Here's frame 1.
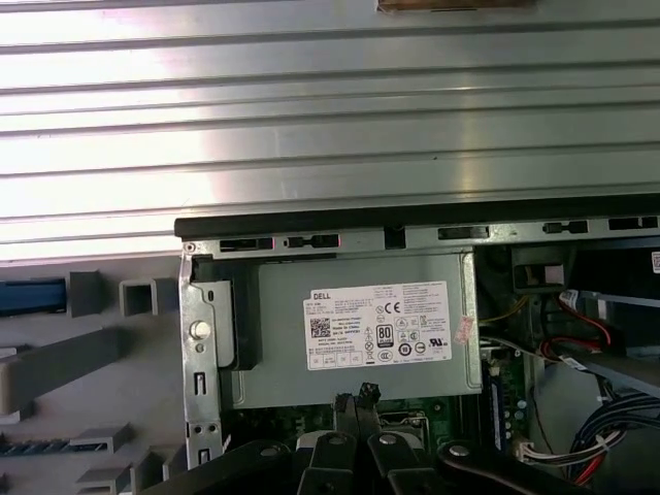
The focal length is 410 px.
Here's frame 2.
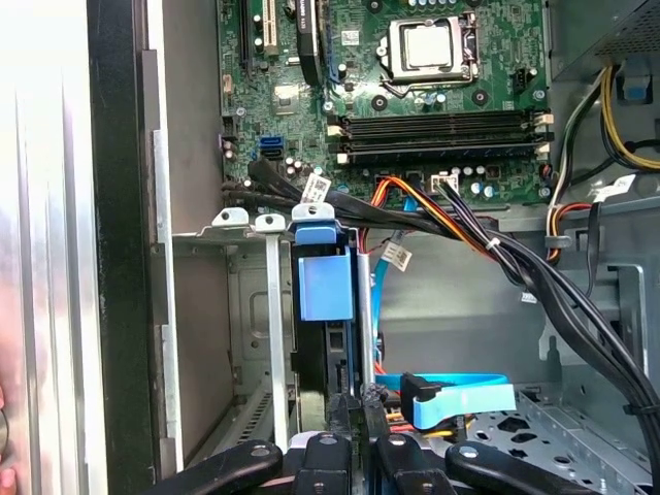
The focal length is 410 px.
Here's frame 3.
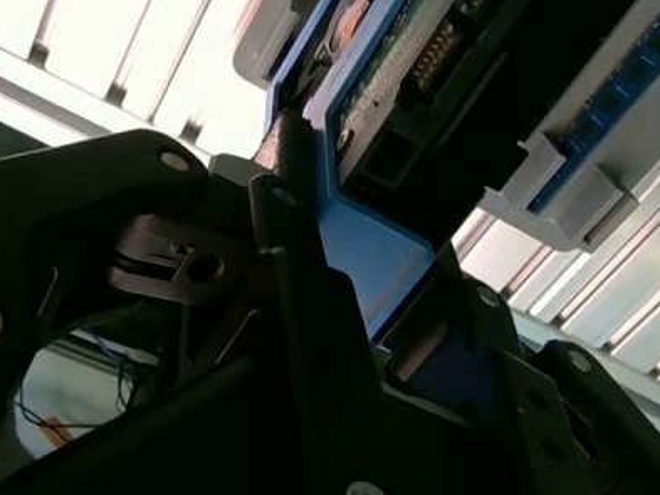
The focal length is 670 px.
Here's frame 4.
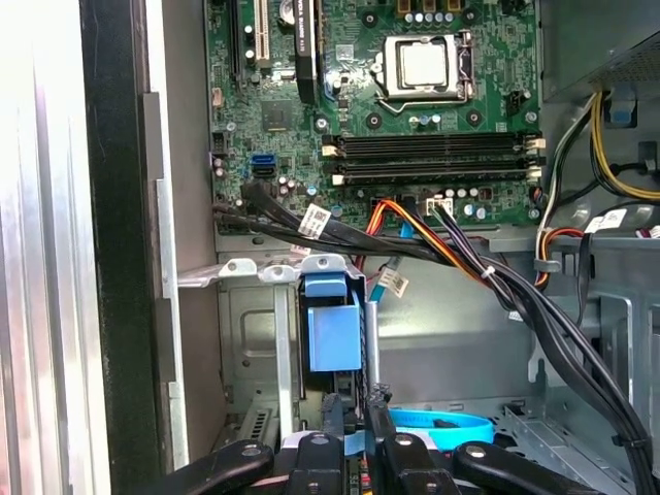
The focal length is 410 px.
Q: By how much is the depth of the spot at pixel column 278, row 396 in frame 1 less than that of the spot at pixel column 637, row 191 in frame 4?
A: 55 mm
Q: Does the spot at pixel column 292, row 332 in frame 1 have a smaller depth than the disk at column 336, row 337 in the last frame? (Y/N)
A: N
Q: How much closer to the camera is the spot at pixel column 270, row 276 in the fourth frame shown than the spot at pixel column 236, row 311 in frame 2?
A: 159 mm
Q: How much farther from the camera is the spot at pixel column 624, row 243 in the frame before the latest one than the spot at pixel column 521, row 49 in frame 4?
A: 67 mm
